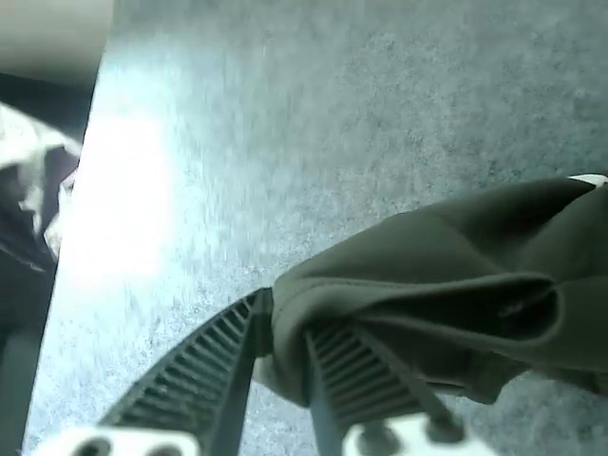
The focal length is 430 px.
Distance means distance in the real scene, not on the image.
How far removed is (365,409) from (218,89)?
1.269 feet

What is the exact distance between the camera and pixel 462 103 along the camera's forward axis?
33.5 cm

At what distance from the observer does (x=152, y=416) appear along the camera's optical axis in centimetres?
8.2

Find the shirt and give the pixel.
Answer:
(446,275)

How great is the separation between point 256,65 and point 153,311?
0.250 m

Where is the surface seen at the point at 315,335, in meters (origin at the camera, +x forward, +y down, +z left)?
(0.113, 0.028, -0.004)

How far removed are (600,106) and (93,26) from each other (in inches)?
23.31

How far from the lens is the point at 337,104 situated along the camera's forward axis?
1.220 ft

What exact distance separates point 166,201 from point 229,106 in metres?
0.110

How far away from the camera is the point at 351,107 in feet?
1.203

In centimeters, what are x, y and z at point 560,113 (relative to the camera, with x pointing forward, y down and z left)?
(31.0, -8.3, -18.7)

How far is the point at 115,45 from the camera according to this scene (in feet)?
1.569

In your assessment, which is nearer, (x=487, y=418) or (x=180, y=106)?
(x=487, y=418)

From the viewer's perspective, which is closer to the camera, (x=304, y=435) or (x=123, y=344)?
(x=304, y=435)

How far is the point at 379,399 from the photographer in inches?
3.42

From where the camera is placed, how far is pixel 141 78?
17.94 inches

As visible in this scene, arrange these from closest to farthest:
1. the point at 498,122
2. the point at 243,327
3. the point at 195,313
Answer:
the point at 243,327
the point at 498,122
the point at 195,313

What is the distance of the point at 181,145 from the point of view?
0.421 meters
